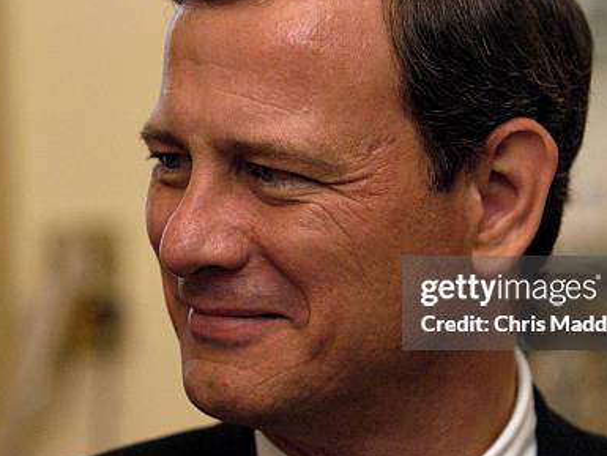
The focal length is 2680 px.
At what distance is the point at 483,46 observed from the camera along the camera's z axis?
287cm

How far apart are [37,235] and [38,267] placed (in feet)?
0.26

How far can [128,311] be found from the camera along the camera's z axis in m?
5.59

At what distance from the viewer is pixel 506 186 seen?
2.91m

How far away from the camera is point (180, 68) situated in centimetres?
272

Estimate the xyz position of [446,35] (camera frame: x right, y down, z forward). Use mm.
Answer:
(150, -201, 2798)

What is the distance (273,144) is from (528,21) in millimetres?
477

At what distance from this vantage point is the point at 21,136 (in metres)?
5.66

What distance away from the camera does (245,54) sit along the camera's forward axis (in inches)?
104

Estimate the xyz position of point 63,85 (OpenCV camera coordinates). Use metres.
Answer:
(-0.50, -0.30, 5.64)

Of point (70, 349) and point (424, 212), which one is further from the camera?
point (70, 349)

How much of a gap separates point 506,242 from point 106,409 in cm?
281

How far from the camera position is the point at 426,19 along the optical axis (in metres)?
2.76

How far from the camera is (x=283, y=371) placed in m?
2.61

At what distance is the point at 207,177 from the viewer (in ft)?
8.58

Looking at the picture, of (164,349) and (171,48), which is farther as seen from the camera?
(164,349)

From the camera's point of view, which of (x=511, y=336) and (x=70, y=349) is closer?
(x=511, y=336)

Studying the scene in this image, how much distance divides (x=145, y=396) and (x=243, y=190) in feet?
9.76

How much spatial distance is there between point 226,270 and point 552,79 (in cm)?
56

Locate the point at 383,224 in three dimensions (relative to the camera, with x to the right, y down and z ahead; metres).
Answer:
(0.08, 0.00, 2.71)

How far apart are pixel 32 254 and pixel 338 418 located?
9.72 ft
